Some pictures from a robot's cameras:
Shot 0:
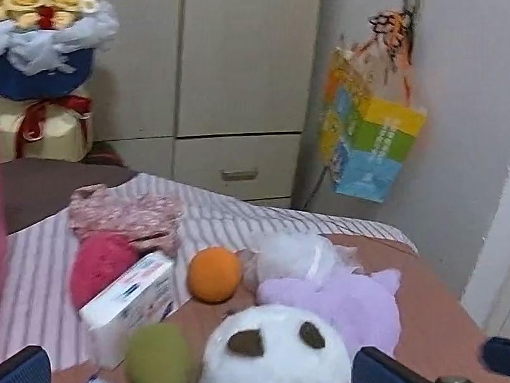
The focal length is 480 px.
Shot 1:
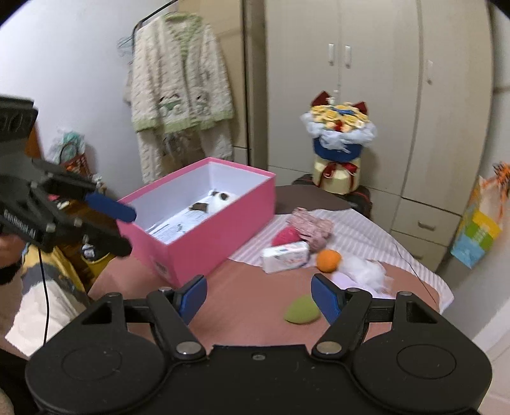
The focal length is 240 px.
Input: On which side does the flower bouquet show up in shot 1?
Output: right
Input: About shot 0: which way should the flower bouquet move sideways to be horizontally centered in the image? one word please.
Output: right
